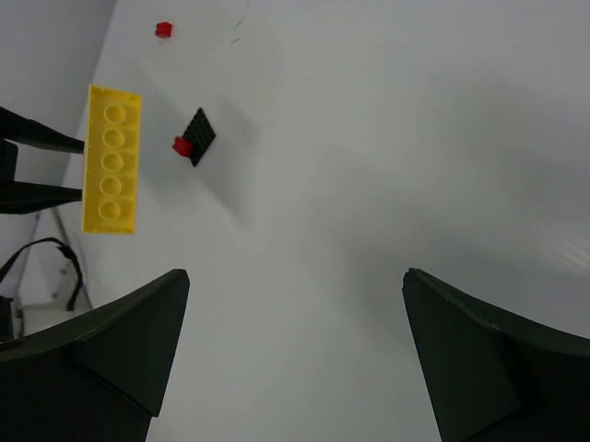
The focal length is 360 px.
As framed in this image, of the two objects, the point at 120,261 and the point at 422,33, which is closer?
the point at 422,33

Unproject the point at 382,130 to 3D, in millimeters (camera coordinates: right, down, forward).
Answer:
(57, -68, 258)

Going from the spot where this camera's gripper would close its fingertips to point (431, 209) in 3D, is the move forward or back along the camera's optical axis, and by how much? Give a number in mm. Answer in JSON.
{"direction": "forward", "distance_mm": 83}

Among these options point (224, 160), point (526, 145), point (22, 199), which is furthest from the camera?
point (224, 160)

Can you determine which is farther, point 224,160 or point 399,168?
point 224,160

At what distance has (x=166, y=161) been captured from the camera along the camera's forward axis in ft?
1.48

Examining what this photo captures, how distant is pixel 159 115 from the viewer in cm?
47.0

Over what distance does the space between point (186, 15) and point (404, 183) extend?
370mm

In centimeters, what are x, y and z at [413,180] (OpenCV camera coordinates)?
(7.4, -3.0, 24.1)

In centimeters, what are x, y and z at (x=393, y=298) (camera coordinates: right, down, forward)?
(6.2, 4.9, 24.5)

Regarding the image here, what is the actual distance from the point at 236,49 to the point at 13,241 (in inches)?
30.98

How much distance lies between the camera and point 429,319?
0.398 feet

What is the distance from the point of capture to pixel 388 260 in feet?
0.82

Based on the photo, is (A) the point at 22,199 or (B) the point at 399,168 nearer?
(B) the point at 399,168

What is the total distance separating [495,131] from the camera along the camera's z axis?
0.21 m

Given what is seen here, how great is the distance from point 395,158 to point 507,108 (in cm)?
7.3

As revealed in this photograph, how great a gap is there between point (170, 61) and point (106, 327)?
0.46 metres

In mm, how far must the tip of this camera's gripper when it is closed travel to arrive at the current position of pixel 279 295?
170

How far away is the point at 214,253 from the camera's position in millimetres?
377

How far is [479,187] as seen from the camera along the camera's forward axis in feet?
0.70

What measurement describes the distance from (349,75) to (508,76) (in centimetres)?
11.3

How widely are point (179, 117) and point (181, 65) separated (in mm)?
66

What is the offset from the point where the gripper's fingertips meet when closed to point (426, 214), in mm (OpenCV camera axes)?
(83, -29, 85)

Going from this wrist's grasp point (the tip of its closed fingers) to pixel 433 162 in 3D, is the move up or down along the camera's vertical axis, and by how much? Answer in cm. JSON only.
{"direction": "up", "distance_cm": 6.2}

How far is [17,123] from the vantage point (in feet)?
0.86

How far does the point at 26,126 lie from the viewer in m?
0.27

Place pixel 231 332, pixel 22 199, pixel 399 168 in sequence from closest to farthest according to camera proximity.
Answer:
pixel 399 168, pixel 22 199, pixel 231 332
